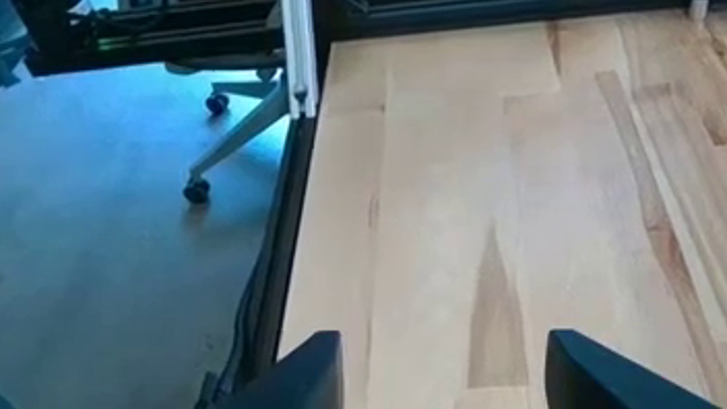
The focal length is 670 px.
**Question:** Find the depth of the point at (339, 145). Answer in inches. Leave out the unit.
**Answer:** 19.4

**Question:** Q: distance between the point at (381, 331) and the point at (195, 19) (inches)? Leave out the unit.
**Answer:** 15.8

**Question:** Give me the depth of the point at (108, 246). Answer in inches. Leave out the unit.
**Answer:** 67.3

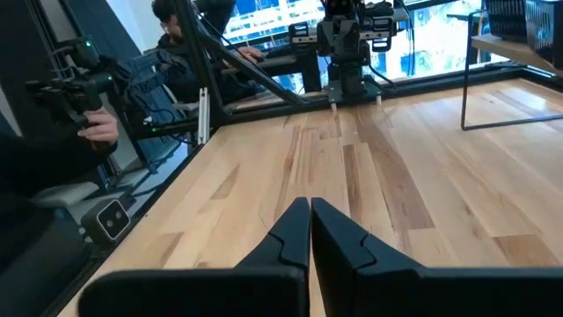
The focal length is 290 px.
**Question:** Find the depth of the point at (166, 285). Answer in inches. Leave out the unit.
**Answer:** 1.4

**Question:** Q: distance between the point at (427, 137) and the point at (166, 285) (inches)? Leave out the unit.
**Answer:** 20.2

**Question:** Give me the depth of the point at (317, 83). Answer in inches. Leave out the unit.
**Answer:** 46.9

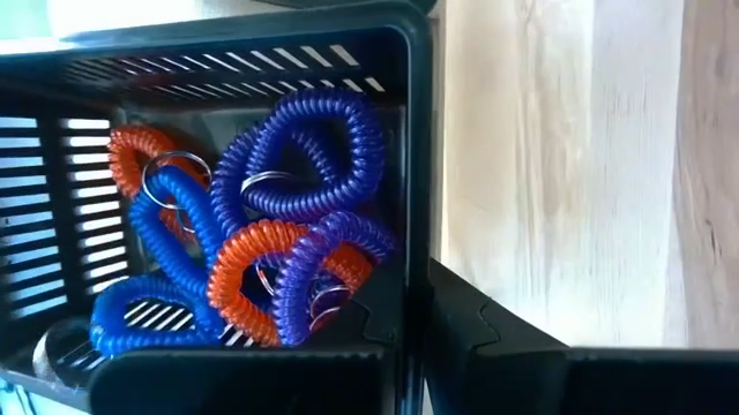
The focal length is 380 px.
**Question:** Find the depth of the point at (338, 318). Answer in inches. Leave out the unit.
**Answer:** 2.7

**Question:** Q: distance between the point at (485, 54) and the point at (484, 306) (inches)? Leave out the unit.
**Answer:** 8.9

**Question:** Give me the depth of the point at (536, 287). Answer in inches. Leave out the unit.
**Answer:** 10.3

